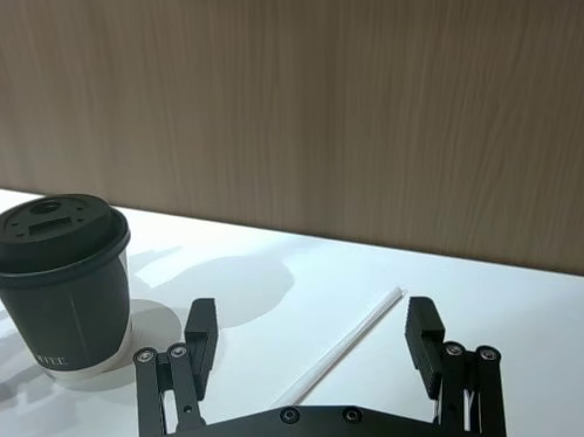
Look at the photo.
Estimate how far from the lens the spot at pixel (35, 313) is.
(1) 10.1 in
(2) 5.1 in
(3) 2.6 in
1
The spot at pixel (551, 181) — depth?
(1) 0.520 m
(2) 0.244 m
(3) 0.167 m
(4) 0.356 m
4
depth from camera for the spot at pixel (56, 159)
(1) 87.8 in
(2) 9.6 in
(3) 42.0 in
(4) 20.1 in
4
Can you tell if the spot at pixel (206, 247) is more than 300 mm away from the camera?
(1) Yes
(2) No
1
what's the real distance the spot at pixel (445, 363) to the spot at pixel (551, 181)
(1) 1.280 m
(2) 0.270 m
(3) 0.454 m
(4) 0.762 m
2
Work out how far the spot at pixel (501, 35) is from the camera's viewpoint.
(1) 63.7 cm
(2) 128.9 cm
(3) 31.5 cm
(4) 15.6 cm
3
